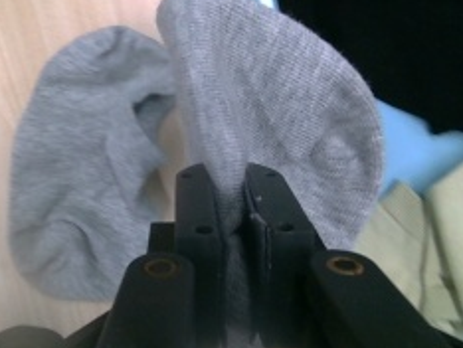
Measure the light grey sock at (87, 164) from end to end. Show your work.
True size ~ 14.1 cm
Edge pixels: (67, 298), (108, 28)
Size in the image = sqrt((108 - 67)**2 + (298 - 28)**2) = 273 px
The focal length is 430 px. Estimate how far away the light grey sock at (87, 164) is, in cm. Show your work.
Distance = focal length * true size / size in the image = 430 * 14.1 / 273 = 22.2 cm
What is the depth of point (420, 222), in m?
0.230
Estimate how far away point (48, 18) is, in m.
0.228
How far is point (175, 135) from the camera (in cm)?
22.6
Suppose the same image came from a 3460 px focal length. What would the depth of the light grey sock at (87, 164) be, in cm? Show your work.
Distance = focal length * true size / size in the image = 3460 * 14.1 / 273 = 178.7 cm
